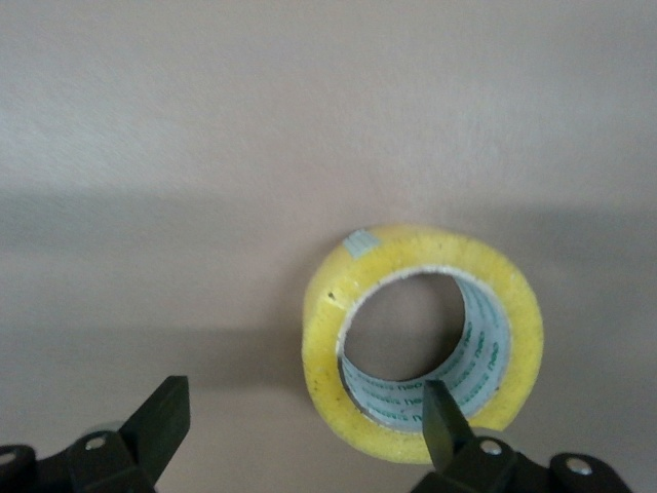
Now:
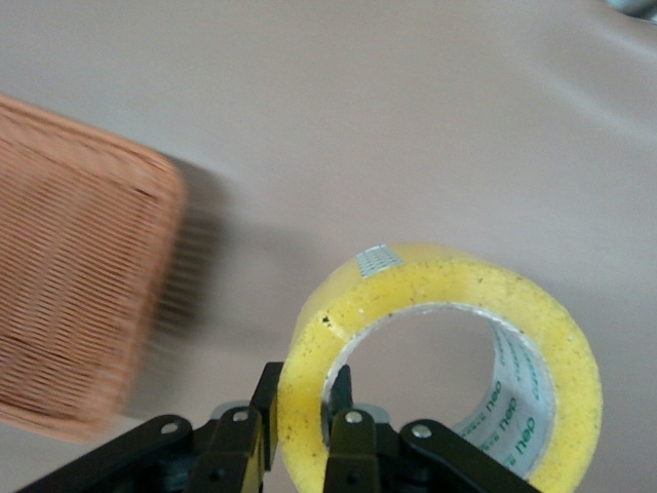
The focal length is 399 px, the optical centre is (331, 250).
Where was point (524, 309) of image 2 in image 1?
moved
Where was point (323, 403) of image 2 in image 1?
moved
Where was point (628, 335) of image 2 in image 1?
[524, 96]
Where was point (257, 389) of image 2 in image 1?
on the gripper
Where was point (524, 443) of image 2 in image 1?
moved
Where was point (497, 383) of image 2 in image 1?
moved
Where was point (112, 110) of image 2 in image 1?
out of view
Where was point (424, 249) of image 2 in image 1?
moved
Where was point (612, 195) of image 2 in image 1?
out of view
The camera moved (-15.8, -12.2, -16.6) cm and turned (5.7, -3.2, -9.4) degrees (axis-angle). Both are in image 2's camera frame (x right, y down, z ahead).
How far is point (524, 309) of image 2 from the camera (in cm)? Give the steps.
Same point in image 1: it moved, so can't triangulate
Depth ≈ 13.0 cm
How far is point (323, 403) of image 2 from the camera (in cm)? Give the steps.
Same point in image 1: it moved, so can't triangulate
Depth ≈ 13.2 cm
